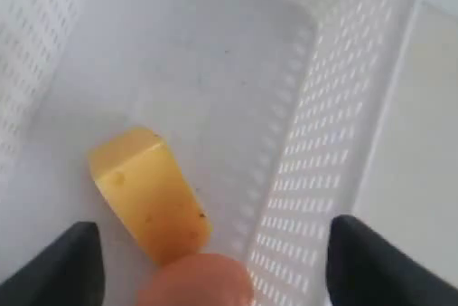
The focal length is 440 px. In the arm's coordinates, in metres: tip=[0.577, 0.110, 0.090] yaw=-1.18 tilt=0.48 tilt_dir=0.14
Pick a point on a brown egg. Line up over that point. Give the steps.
Brown egg: pixel (192, 304)
Where the gripper would land: (183, 220)
Error right in the image ≈ 0.004 m
Error up in the image ≈ -0.033 m
Image right, in the arm's axes = (cos(yaw), sin(yaw)) = (cos(-1.18), sin(-1.18)) = (0.381, -0.925)
Image up, in the arm's axes = (-sin(yaw), cos(yaw)) = (0.925, 0.381)
Move = error right × image right + error up × image up = 0.004 × (0.381, -0.925) + (-0.033) × (0.925, 0.381) = (-0.029, -0.016) m
New position = tip + move = (0.577, 0.110) + (-0.029, -0.016) = (0.548, 0.094) m
Length of the move = √((-0.029)² + (-0.016)²) = 0.033 m
Already lined up (within 0.02 m)? 0.033 ≥ 0.02, so no
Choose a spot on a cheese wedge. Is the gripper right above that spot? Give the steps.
Cheese wedge: pixel (147, 194)
Where the gripper would land: (183, 220)
Error right in the image ≈ -0.017 m
Error up in the image ≈ 0.012 m
Image right, in the arm's axes = (cos(yaw), sin(yaw)) = (cos(-1.18), sin(-1.18)) = (0.381, -0.925)
Image up, in the arm's axes = (-sin(yaw), cos(yaw)) = (0.925, 0.381)
Move = error right × image right + error up × image up = -0.017 × (0.381, -0.925) + 0.012 × (0.925, 0.381) = (0.005, 0.020) m
New position = tip + move = (0.577, 0.110) + (0.005, 0.020) = (0.582, 0.130) m
Length of the move = √(0.005² + 0.020²) = 0.021 m
Lined up (within 0.02 m)? 0.021 ≥ 0.02, so no
